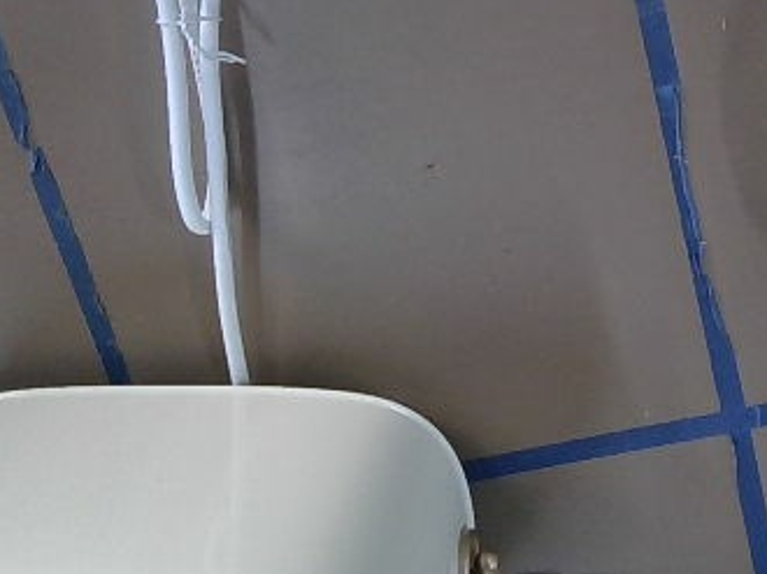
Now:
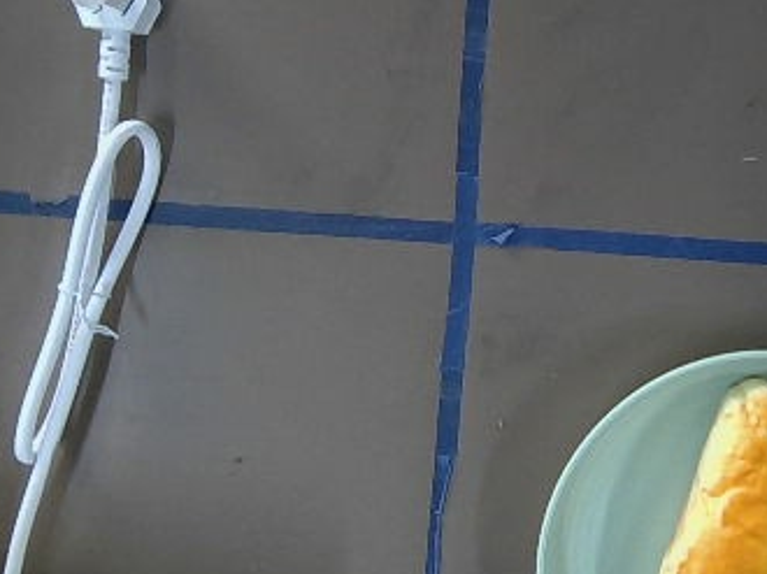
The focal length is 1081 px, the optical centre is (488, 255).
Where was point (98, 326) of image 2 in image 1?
[220, 54]
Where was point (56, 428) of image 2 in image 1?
[220, 186]
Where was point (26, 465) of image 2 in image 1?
[205, 236]
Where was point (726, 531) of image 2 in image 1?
out of view
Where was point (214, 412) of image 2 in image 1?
[383, 118]
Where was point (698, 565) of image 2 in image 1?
out of view
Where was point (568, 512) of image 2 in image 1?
out of view
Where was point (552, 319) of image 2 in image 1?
out of view
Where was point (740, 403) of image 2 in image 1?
out of view
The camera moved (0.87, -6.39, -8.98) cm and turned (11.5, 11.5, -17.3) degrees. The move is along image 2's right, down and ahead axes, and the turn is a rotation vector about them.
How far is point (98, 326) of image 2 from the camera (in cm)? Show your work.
In image 1: (220, 54)
Lens distortion: small
Without the rotation = (220, 54) rotated by (-11.5, -11.5, 17.3) degrees = (32, 158)
Disparity in y = 158 − 326 = -168 px
Pixels from centre = 158 − 255 = -97 px
Depth = (focal length × move down − pixels from centre × move ahead) ÷ disparity = (1081 × (-6.39) − (-97) × (-8.98)) ÷ (-168) = (-6907.59 − 871.06) ÷ (-168) = -7778.65 ÷ (-168) = 46.3 cm
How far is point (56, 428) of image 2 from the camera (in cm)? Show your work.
In image 1: (220, 186)
Lens distortion: small
Without the rotation = (220, 186) rotated by (-11.5, -11.5, 17.3) degrees = (-21, 287)
Disparity in y = 287 − 428 = -141 px
Pixels from centre = 287 − 255 = 32 px
Depth = (focal length × move down − pixels from centre × move ahead) ÷ disparity = (1081 × (-6.39) − 32 × (-8.98)) ÷ (-141) = (-6907.59 − (-287.36)) ÷ (-141) = -6620.23 ÷ (-141) = 47.0 cm
